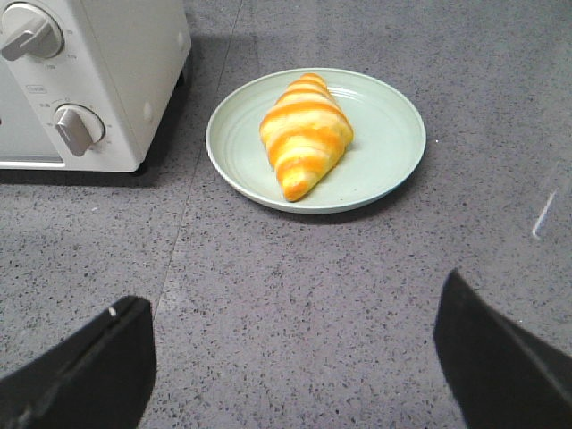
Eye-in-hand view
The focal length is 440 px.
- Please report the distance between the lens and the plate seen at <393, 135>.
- ~16.4in.
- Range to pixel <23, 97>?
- ~12.7in.
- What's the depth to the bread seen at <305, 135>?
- ~14.5in.
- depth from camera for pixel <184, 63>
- ~19.4in.
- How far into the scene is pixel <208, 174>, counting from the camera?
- ~16.0in.
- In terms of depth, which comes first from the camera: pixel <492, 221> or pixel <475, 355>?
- Pixel <475, 355>.
